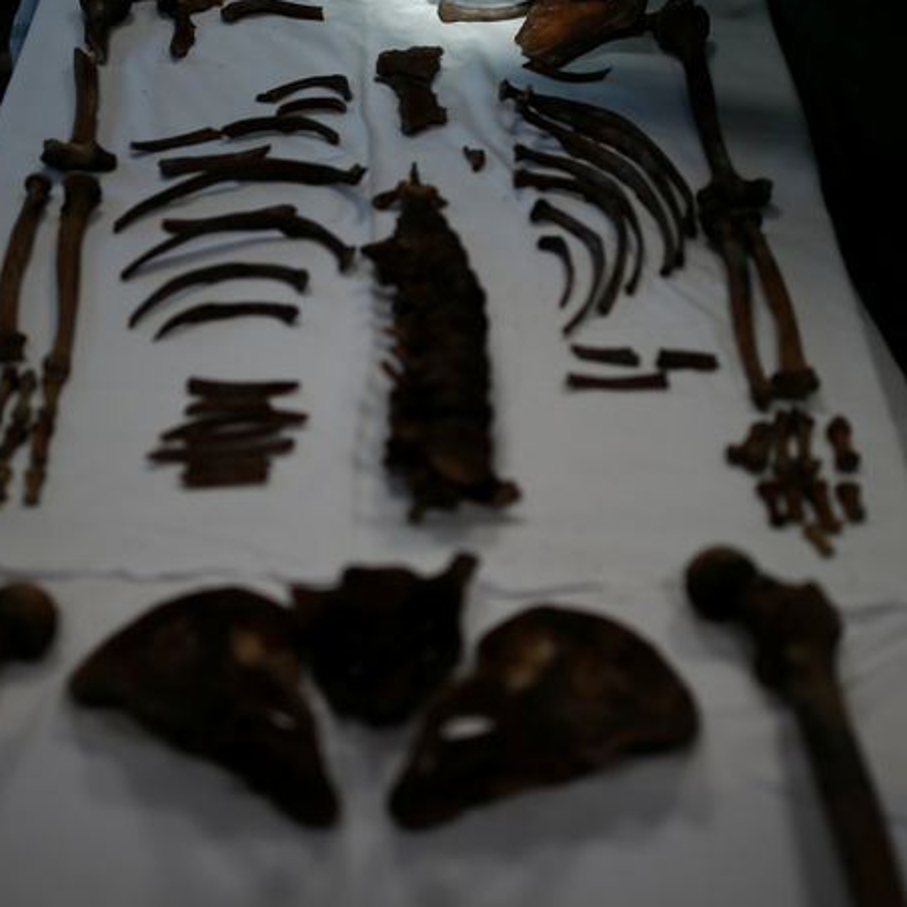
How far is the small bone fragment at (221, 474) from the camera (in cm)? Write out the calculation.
Edges: (180, 475), (271, 470)
Real size ≈ 16.0 cm
Size in pixels = √((271 - 180)² + (475 - 470)²) = 91 px
Focal length ≈ 1530 px
Distance from the camera = focal length · real size / size in pixels = 1530 · 16.0 / 91 = 269.0 cm
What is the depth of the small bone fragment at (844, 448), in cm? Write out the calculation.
Edges: (834, 416), (851, 474)
Real size ≈ 10.8 cm
Size in pixels = √((851 - 834)² + (474 - 416)²) = 60 px
Distance from the camera = focal length · real size / size in pixels = 1530 · 10.8 / 60 = 275.4 cm
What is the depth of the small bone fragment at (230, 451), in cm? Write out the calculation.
Edges: (148, 455), (294, 445)
Real size ≈ 26.0 cm
Size in pixels = √((294 - 148)² + (455 - 445)²) = 146 px
Distance from the camera = focal length · real size / size in pixels = 1530 · 26.0 / 146 = 272.5 cm
